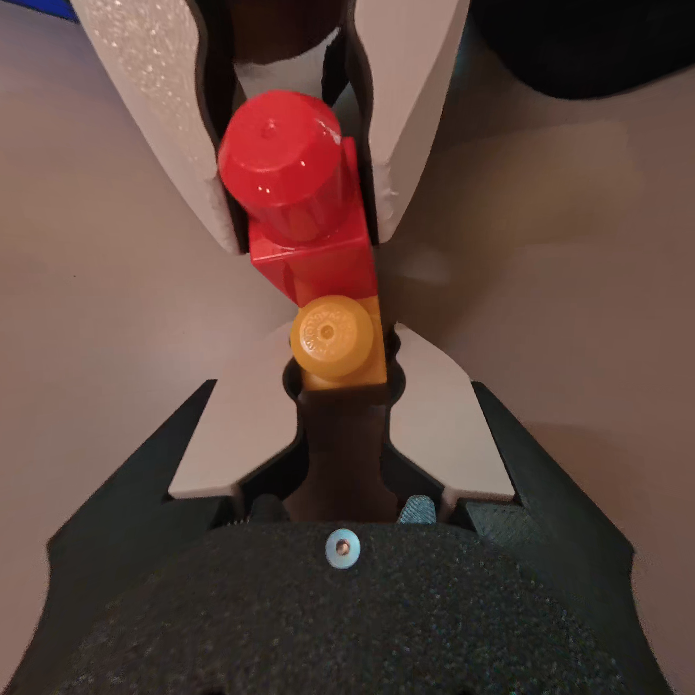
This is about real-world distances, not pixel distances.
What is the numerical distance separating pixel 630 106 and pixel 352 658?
27.2 centimetres

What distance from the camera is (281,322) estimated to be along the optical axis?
15.1 centimetres

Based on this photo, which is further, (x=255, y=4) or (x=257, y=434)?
(x=255, y=4)

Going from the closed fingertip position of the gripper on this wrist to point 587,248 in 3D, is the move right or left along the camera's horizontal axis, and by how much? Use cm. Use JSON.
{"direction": "right", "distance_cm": 12.6}

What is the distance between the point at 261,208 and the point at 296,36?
96mm

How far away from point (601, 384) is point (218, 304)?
19.4 centimetres

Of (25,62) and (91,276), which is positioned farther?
(25,62)

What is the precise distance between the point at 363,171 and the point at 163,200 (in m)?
0.150

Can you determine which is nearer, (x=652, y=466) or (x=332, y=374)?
(x=332, y=374)

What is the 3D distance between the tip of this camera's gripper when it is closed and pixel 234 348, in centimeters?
5.8

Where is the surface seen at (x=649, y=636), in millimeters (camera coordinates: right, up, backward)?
(122, -117, -118)

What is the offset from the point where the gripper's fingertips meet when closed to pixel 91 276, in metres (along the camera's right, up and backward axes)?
(-0.139, 0.029, -0.016)

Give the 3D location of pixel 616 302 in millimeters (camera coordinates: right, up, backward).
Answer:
(135, 23, -146)

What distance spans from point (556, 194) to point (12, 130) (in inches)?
12.79

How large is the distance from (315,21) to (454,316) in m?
0.128

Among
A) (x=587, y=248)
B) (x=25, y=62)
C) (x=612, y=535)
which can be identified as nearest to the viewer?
(x=612, y=535)

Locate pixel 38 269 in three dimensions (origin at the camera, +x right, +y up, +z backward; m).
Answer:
(-0.171, 0.043, -0.161)

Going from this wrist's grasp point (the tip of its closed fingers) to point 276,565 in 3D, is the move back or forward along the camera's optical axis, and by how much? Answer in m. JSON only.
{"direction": "back", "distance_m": 0.097}

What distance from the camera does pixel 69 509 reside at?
0.137 meters

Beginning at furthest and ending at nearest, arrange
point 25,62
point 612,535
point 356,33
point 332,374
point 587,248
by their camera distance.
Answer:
point 25,62, point 587,248, point 612,535, point 332,374, point 356,33

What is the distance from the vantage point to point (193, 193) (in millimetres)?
72

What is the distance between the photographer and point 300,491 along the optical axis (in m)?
0.134

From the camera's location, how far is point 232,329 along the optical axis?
15.1cm

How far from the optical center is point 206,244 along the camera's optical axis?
0.161 meters

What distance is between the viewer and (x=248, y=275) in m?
0.156

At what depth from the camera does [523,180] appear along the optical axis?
0.161 meters

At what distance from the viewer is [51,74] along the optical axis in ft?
0.615
